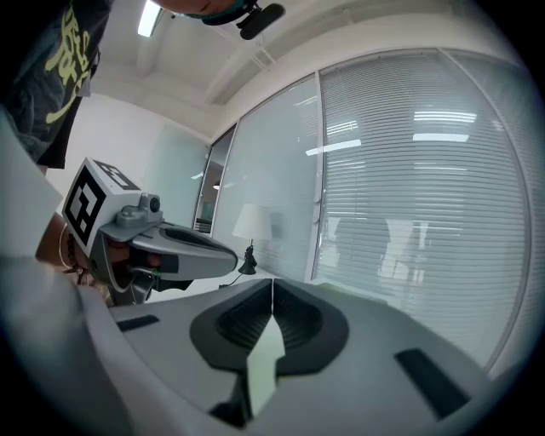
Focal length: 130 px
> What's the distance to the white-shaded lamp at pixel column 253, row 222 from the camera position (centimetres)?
54.3
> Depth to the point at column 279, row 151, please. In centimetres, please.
79.0
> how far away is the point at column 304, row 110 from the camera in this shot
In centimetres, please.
73.8
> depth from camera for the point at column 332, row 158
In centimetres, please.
53.6
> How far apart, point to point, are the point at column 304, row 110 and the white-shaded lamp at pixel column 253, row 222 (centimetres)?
85.2
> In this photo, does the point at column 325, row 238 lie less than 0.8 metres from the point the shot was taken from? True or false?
true
